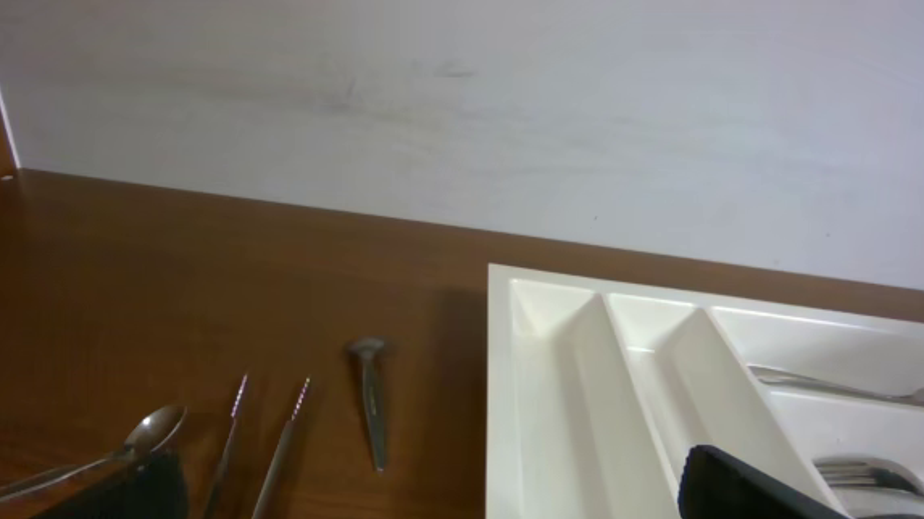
Direction to move the gripper sideways, away from the fork seen at (x=849, y=469): left.
Sideways direction for the spoon seen at (x=154, y=429) to reach alignment with the gripper, in image terms: right.
